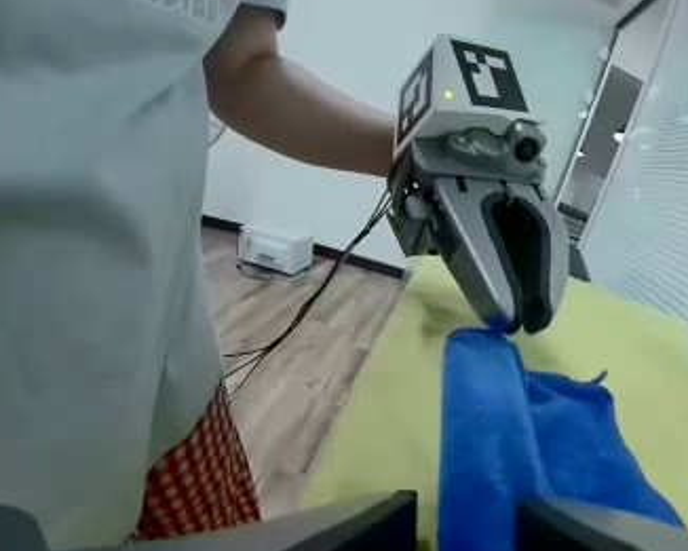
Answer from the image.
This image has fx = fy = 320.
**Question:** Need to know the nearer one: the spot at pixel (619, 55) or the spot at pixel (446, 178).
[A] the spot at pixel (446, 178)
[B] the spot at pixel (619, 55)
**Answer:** [A] the spot at pixel (446, 178)

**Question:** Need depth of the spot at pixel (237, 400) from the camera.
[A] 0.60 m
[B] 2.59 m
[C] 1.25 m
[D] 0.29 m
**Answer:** [C] 1.25 m

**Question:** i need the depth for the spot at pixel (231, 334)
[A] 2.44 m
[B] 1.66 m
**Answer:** [B] 1.66 m

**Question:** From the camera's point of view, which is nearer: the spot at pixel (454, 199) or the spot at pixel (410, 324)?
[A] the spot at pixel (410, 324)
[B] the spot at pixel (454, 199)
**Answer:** [B] the spot at pixel (454, 199)

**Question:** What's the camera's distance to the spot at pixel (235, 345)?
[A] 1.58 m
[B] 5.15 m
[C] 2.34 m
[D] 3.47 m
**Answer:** [A] 1.58 m

